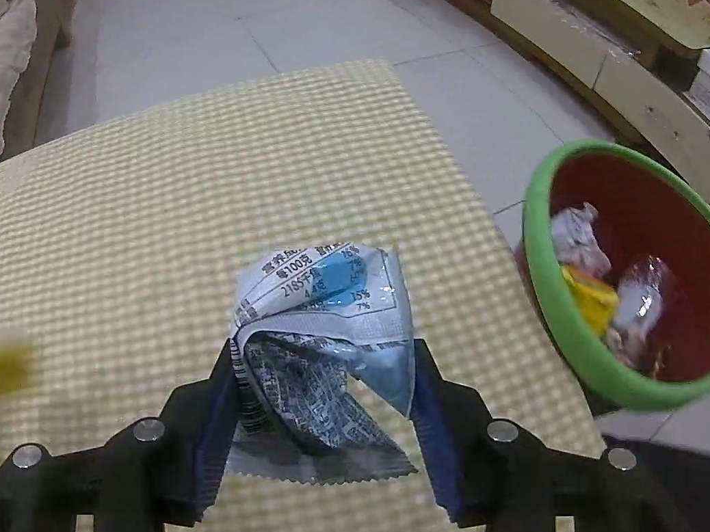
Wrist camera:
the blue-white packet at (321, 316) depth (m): 0.10
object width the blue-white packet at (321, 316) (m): 0.04
